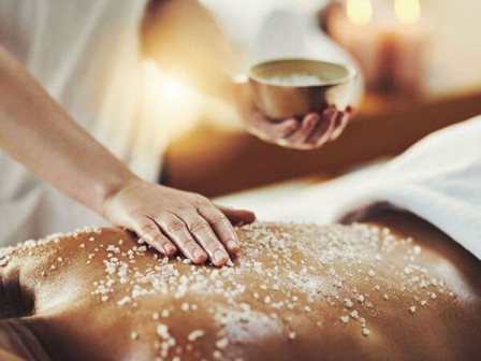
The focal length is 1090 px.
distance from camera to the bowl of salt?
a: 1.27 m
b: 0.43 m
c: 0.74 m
a
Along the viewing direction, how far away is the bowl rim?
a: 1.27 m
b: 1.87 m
a
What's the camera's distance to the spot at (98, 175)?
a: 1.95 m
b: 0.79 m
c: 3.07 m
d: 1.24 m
d
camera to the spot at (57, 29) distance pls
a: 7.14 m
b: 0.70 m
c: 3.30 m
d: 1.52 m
d
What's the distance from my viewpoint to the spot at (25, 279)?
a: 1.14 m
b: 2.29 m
a
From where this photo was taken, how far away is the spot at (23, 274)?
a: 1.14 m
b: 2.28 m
a
